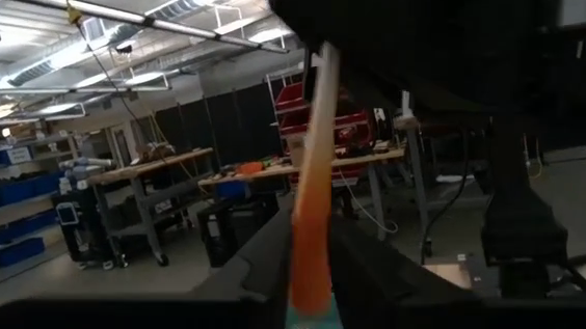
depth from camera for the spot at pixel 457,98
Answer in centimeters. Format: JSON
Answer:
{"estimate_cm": 12.0}
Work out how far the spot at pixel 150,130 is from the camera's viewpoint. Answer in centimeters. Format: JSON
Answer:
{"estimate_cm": 492.4}
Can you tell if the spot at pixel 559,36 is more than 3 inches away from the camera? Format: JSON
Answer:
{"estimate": true}
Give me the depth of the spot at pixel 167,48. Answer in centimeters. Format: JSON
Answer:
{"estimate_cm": 483.7}
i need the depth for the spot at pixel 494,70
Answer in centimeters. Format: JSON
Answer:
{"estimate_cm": 11.4}
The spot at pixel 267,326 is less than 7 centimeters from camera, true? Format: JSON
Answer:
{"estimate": true}
